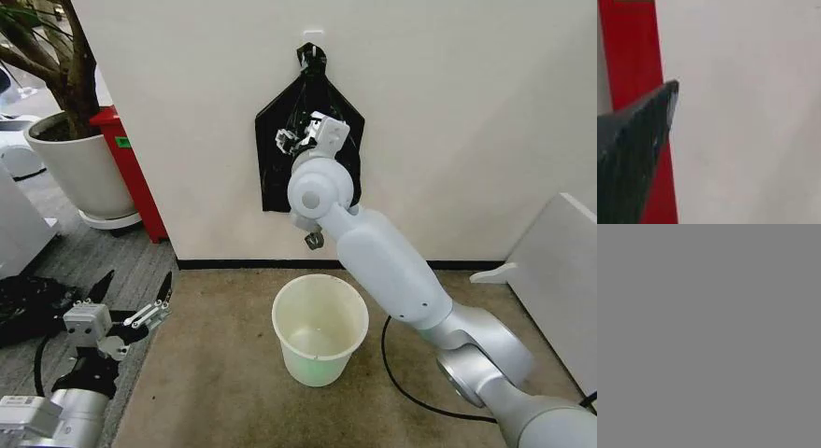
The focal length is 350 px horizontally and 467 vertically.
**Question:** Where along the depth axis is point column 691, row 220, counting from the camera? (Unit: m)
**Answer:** 0.721 m

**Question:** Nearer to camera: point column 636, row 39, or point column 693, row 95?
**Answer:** Point column 693, row 95

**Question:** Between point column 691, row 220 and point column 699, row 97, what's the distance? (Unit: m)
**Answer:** 0.198 m

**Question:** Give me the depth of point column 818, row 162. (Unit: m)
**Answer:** 0.633 m

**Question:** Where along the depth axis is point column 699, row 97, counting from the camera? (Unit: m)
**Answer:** 0.640 m

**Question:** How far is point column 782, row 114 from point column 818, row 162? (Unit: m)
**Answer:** 0.101 m

